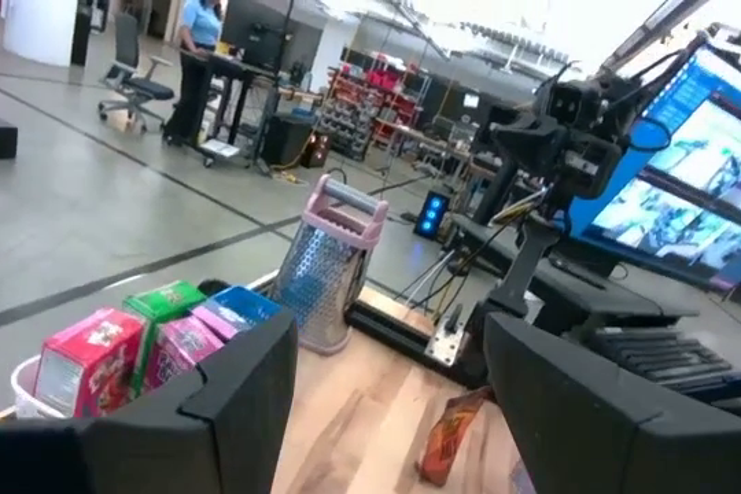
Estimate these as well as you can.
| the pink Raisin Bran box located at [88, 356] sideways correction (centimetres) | left: 22 |
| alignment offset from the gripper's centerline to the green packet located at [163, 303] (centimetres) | left: 20, then down: 14 |
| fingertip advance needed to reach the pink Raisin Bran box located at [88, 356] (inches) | 8 |
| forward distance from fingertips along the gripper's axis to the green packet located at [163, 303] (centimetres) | 30 |
